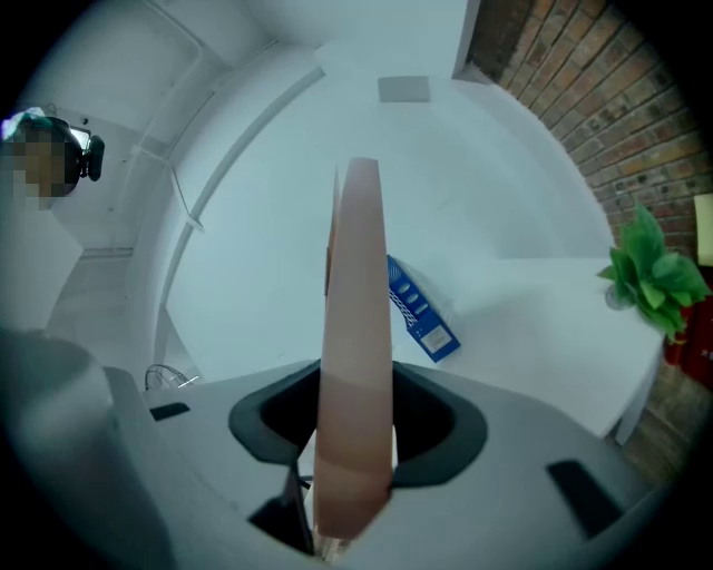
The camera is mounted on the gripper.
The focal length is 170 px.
In camera coordinates, the folder at 354,335 has a depth of 9.0 centimetres.
Comparing how far the spot at 416,344 and the spot at 243,216 are from the camera, the nearer is the spot at 416,344.
Along the optical axis, the spot at 225,315 is offset behind the spot at 379,231 by 75.0 centimetres.
The straight-line distance between the spot at 225,315 and the folder at 354,335 is 112.8 centimetres.
Of the spot at 231,238 and the spot at 363,203, the camera is farther from the spot at 231,238.
